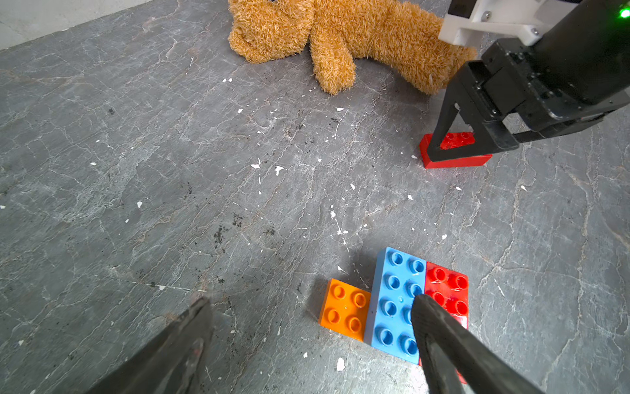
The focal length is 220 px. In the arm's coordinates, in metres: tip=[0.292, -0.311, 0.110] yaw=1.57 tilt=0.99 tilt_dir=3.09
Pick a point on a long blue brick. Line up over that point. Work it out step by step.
Long blue brick: at (391, 300)
Where the gripper would land: (306, 317)
Offset right in the image ≈ 0.058 m
Offset up in the image ≈ 0.009 m
Image right, in the arm's axes = (cos(yaw), sin(yaw)) = (cos(1.57), sin(1.57)) = (0.001, 1.000)
Image up, in the arm's axes = (-sin(yaw), cos(yaw)) = (-1.000, 0.001)
Move = offset right · image right + offset up · image up = 0.058 · (0.001, 1.000) + 0.009 · (-1.000, 0.001) = (-0.009, 0.058) m
New position = tip + move = (0.292, -0.311) + (-0.009, 0.058) = (0.283, -0.253) m
Length of the move = √((-0.009)² + 0.058²) = 0.059 m
Already lined up (within 0.02 m)? 0.059 ≥ 0.02, so no
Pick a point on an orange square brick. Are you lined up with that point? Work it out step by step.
Orange square brick: at (344, 310)
Where the gripper would land: (306, 317)
Offset right in the image ≈ 0.028 m
Offset up in the image ≈ 0.004 m
Image right, in the arm's axes = (cos(yaw), sin(yaw)) = (cos(1.57), sin(1.57)) = (0.001, 1.000)
Image up, in the arm's axes = (-sin(yaw), cos(yaw)) = (-1.000, 0.001)
Move = offset right · image right + offset up · image up = 0.028 · (0.001, 1.000) + 0.004 · (-1.000, 0.001) = (-0.004, 0.028) m
New position = tip + move = (0.292, -0.311) + (-0.004, 0.028) = (0.288, -0.283) m
Length of the move = √((-0.004)² + 0.028²) = 0.028 m
Lined up (within 0.02 m)? 0.028 ≥ 0.02, so no
